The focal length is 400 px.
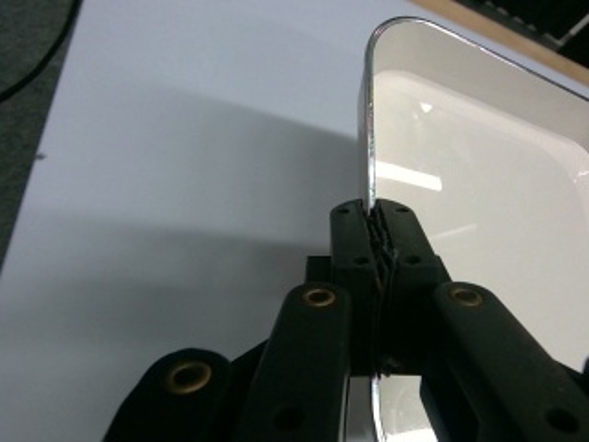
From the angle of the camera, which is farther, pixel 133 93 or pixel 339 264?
pixel 133 93

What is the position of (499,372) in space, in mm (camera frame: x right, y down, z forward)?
(28, 21, 52)

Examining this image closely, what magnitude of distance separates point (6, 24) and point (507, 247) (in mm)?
1105

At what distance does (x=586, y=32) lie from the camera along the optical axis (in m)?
1.36

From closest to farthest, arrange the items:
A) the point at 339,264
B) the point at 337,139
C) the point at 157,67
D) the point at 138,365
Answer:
the point at 339,264
the point at 138,365
the point at 157,67
the point at 337,139

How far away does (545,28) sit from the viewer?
221.4 cm

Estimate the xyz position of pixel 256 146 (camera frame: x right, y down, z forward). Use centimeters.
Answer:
(-1.9, -3.8, 20.9)

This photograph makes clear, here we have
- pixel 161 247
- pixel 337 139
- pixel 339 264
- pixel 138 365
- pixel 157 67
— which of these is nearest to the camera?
pixel 339 264

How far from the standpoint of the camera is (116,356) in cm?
14.0

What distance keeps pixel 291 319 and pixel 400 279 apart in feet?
0.08

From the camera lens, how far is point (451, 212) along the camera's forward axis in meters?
0.18

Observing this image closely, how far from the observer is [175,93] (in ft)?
0.68

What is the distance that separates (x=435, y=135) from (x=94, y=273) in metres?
0.16

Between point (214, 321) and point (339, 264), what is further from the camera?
point (214, 321)

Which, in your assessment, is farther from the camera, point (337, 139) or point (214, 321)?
point (337, 139)

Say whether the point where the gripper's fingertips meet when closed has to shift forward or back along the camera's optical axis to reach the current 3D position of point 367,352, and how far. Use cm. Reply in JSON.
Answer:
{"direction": "back", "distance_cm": 3.1}

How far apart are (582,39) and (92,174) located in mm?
1771

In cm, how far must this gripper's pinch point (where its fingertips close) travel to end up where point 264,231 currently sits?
8.4

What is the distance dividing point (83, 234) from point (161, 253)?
28mm

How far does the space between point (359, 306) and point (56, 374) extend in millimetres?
106

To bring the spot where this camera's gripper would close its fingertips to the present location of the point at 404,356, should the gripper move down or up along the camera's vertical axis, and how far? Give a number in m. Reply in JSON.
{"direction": "down", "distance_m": 0.025}

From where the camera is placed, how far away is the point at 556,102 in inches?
8.29

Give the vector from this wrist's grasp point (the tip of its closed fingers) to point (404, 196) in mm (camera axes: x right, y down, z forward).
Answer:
(29, -13, 66)

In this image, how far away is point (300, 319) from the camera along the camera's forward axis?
68 mm

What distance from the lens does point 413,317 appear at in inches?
3.07

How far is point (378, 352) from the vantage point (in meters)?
0.08

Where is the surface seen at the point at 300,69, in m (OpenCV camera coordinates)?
(0.005, -0.097, 0.255)
